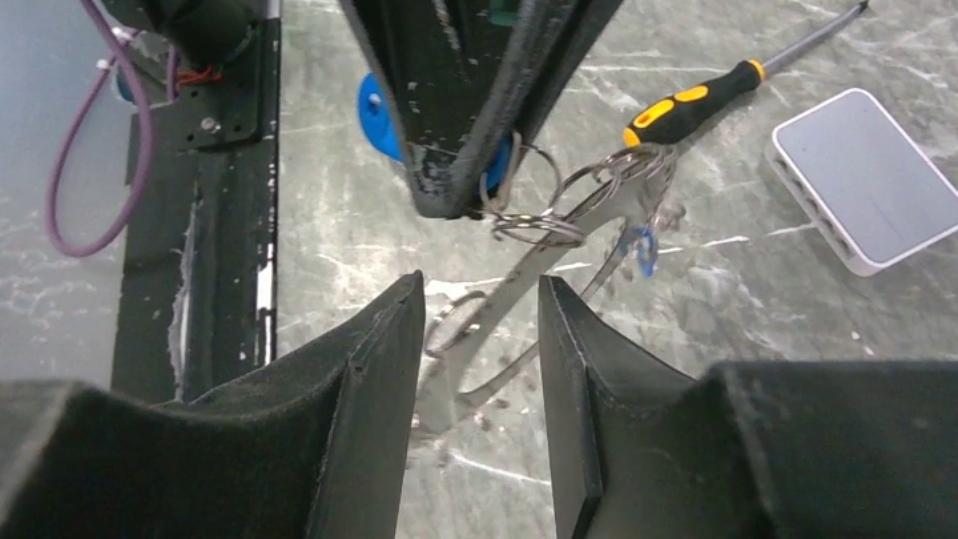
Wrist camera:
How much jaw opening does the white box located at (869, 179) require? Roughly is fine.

Roughly 103 mm.

